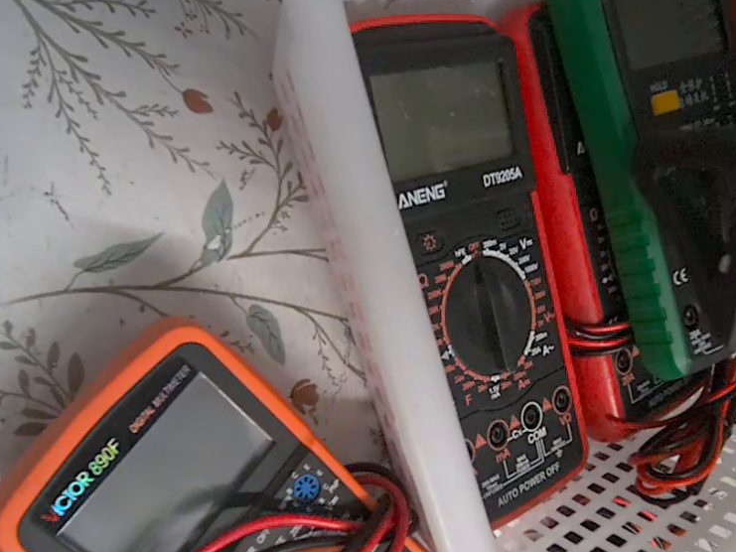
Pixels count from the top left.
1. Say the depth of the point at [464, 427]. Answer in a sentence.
The camera sees the point at [464, 427] at a depth of 25.1 cm.
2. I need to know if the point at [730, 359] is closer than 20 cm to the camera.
no
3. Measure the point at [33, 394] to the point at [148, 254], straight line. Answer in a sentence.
The 3D distance between the point at [33, 394] and the point at [148, 254] comes to 5.5 cm.
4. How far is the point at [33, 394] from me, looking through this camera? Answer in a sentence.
The z-distance from the camera to the point at [33, 394] is 21.9 cm.
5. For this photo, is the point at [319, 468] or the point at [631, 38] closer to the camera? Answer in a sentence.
For the point at [319, 468] versus the point at [631, 38], closer to the camera is the point at [319, 468].
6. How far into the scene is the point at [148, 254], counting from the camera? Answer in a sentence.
The camera's distance to the point at [148, 254] comes out to 24.0 cm.
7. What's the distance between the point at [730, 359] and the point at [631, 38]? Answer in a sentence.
The actual distance between the point at [730, 359] and the point at [631, 38] is close to 14.5 cm.
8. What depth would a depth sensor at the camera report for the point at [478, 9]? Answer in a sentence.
The estimated depth of the point at [478, 9] from the camera is 30.2 cm.
